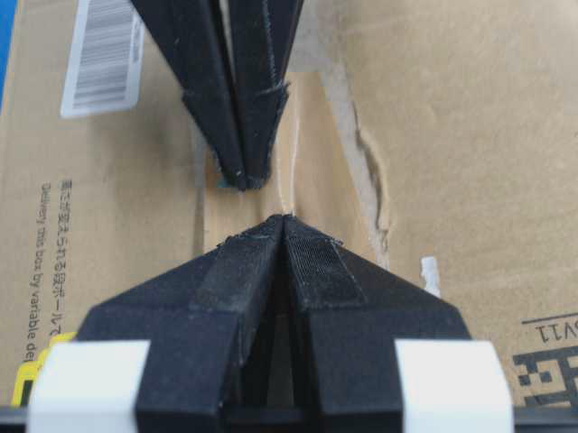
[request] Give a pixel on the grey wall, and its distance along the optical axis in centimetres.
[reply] No grey wall visible
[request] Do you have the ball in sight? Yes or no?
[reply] No
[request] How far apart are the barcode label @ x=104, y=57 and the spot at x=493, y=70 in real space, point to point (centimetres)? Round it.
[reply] 13
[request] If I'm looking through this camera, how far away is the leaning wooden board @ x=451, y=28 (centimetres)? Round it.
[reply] Not in the image
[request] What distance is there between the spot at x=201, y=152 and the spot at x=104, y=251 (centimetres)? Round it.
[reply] 4
